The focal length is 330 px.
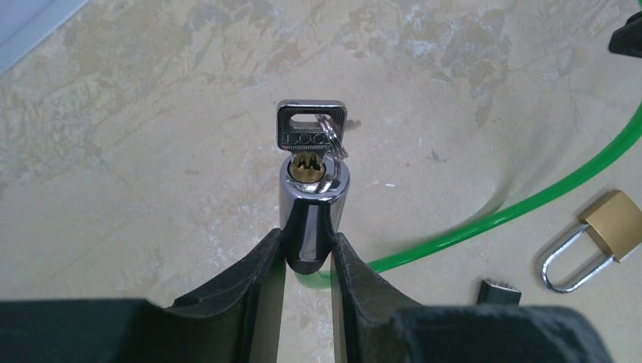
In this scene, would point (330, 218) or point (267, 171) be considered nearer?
point (330, 218)

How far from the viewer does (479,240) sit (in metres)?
0.325

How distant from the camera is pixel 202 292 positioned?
7.9cm

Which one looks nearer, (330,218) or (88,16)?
(330,218)

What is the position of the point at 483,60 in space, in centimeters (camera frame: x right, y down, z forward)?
(15.5, -12.2, 31.9)

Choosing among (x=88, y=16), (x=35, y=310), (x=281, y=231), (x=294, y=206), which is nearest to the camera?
(x=35, y=310)

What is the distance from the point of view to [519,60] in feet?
1.050

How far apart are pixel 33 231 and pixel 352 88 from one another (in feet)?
1.124

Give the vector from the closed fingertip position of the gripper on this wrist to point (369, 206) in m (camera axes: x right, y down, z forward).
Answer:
(0.050, -0.002, 0.173)

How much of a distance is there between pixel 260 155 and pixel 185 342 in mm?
280

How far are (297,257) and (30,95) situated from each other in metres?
0.350

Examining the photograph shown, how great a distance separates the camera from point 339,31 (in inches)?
12.44

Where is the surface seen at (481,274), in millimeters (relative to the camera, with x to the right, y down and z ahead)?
(157, 90, 326)

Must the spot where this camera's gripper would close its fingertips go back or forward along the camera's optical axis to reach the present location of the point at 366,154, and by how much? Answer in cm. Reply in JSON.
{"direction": "forward", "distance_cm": 17.1}

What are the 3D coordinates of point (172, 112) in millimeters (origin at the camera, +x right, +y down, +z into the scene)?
(-149, -70, 315)

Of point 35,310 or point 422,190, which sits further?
point 422,190

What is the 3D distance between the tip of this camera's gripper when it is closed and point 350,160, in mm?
180

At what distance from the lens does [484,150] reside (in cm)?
32.2

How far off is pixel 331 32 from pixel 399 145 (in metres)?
0.128

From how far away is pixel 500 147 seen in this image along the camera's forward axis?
0.322 meters

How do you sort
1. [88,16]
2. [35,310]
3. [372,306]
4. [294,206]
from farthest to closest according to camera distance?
[88,16]
[294,206]
[372,306]
[35,310]

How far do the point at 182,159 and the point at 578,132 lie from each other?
15.57 inches

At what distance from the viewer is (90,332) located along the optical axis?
0.031 m

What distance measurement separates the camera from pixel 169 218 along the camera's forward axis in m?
0.318

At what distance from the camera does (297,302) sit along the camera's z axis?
0.323 m

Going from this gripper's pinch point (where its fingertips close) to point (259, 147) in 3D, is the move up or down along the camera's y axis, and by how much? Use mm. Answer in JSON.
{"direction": "up", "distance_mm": 61}

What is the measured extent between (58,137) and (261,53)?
0.214m
